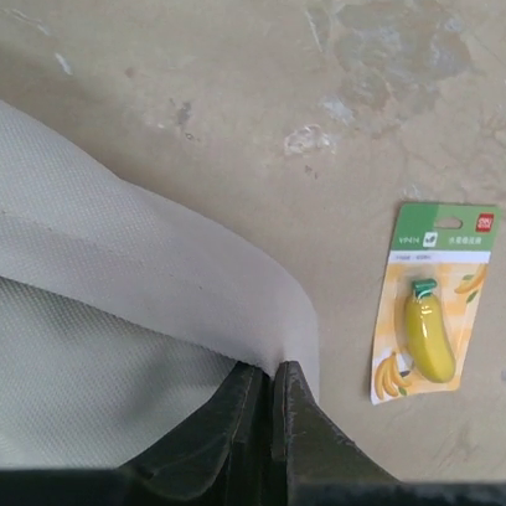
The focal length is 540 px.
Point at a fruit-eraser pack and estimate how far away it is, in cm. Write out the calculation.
Position in the image: (444, 232)
Edge pixels: (409, 394), (451, 204)
Span in pixels = √((451 − 409)² + (394 − 204)²) = 195 px
Physical span ≈ 12.9 cm
Depth = focal length × physical span / span in pixels = 540 × 12.9 / 195 = 35.7 cm
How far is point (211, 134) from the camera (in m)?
0.255
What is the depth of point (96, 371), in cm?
18.7
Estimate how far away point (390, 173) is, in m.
0.298
